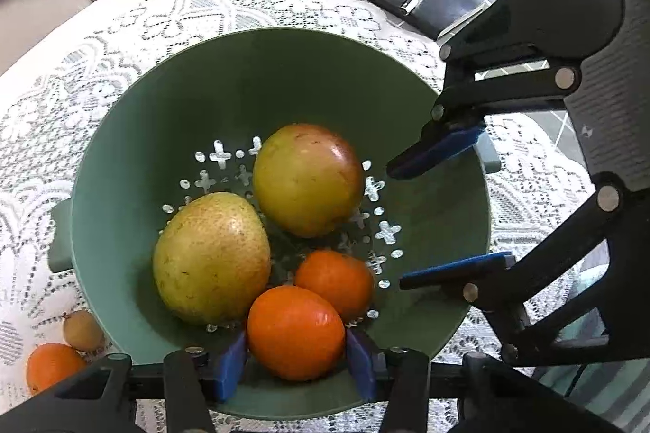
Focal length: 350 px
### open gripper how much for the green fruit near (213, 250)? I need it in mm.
57

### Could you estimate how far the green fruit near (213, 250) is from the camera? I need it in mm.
155

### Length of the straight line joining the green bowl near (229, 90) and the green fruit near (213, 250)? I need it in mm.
105

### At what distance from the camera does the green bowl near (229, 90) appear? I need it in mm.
196

